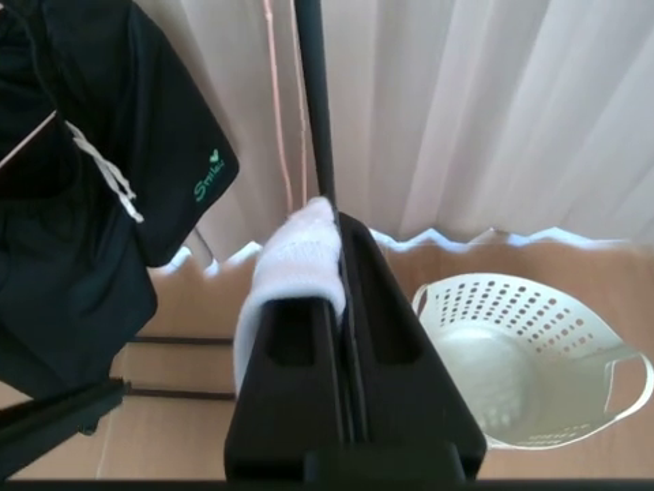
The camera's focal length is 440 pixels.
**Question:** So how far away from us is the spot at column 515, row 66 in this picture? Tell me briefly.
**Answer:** It's 83.2 centimetres away.

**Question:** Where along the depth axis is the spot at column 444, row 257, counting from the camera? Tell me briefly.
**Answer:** It's about 146.5 centimetres away.

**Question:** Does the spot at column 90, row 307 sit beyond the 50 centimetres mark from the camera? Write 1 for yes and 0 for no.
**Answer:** 1

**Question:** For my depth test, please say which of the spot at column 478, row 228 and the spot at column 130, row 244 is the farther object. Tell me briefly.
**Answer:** Farther: the spot at column 478, row 228

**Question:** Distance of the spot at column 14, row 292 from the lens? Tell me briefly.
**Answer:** It's 48.7 centimetres away.

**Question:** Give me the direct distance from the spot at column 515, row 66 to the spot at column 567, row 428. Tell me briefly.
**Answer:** Roughly 73.2 centimetres in a straight line.

